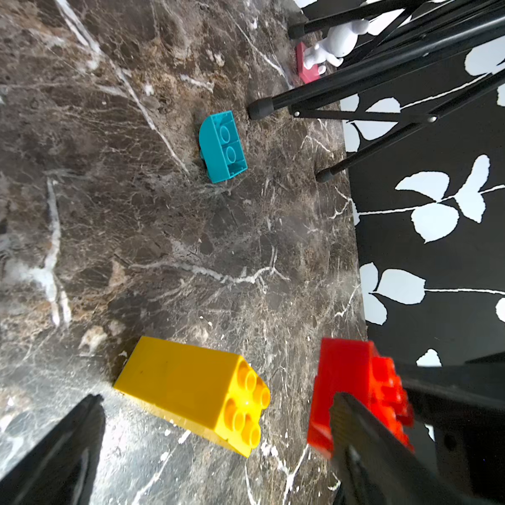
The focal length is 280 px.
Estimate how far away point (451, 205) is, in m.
0.587
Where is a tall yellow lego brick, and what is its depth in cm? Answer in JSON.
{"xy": [196, 386], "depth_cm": 13.3}
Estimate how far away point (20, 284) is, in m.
0.133
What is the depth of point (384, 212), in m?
0.662
